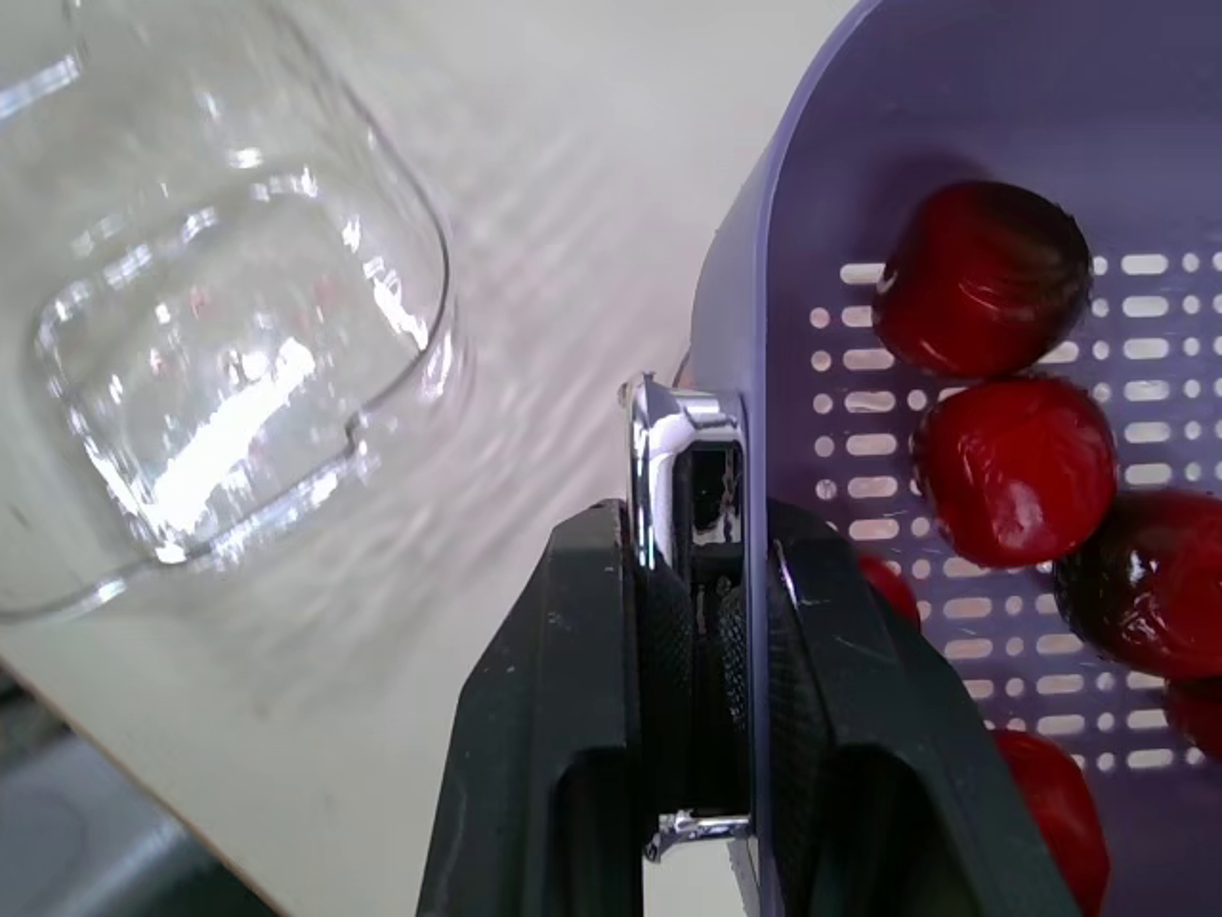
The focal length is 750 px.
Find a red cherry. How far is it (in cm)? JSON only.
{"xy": [986, 277], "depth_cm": 11.2}
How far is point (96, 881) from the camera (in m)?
0.288
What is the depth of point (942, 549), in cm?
13.4
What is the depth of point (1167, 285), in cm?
13.9
